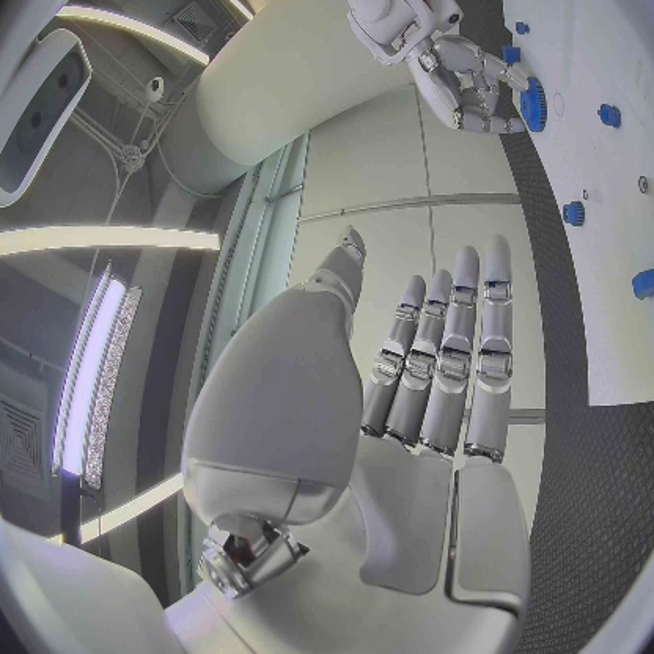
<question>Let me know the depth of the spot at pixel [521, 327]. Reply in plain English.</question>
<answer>The z-distance from the camera to the spot at pixel [521, 327] is 67.7 centimetres.</answer>
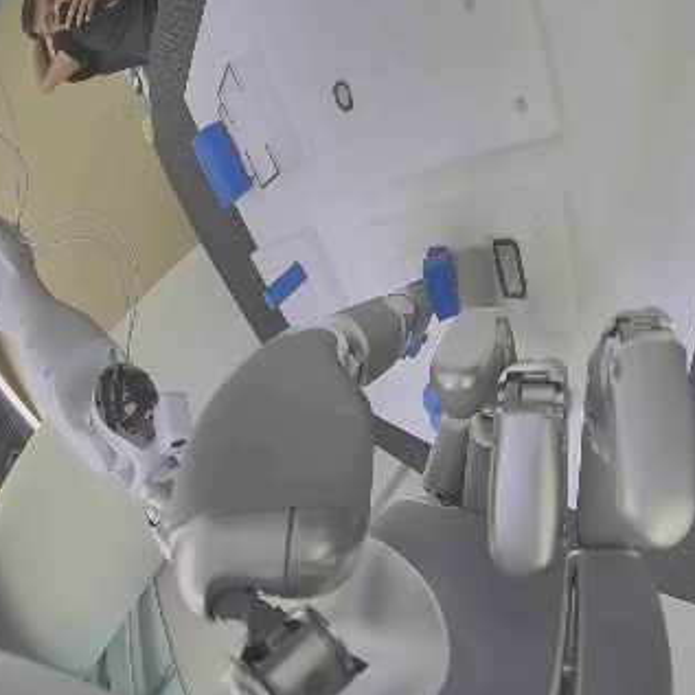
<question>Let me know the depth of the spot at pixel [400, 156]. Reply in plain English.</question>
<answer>The z-distance from the camera to the spot at pixel [400, 156] is 12.0 centimetres.</answer>
